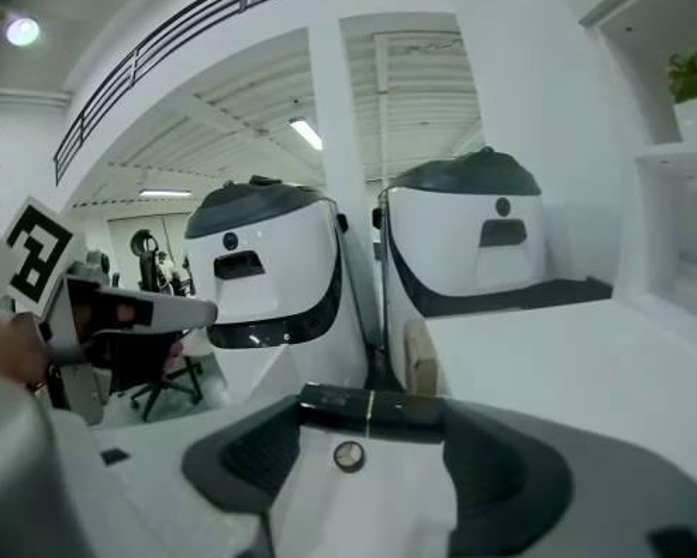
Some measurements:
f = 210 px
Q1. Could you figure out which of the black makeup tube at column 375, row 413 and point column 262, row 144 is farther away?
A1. Point column 262, row 144

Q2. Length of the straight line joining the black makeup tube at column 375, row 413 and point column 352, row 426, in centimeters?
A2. 1.1 centimeters

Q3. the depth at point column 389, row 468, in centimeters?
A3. 24.3 centimeters

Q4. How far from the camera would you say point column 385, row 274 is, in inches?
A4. 35.8 inches

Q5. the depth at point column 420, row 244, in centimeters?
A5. 59.2 centimeters

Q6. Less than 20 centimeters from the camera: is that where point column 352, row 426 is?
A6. Yes

